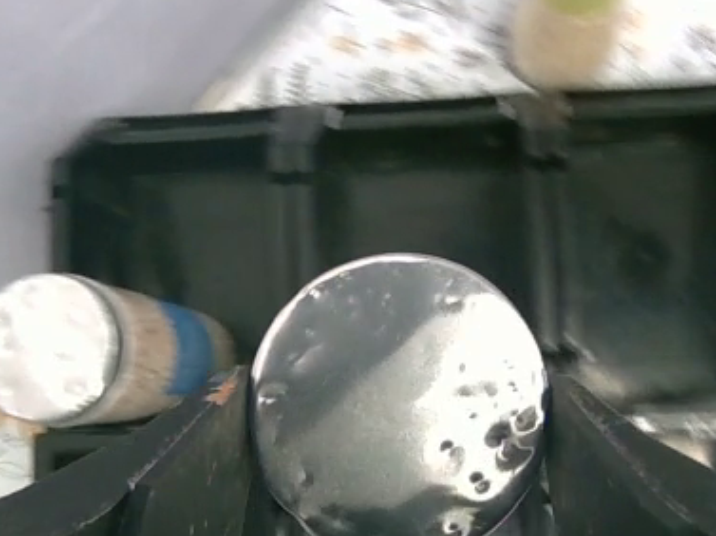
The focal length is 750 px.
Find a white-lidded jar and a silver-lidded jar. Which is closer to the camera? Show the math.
White-lidded jar: pixel (71, 350), depth ≈ 27.5 cm
Silver-lidded jar: pixel (401, 379), depth ≈ 14.0 cm
Depths: 14.0 < 27.5
Answer: silver-lidded jar
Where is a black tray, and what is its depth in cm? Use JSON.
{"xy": [640, 223], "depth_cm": 41.4}
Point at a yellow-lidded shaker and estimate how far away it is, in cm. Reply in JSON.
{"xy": [568, 14], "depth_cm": 35.1}
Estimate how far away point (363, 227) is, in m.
0.425
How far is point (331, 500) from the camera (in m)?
0.139
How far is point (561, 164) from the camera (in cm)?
34.6
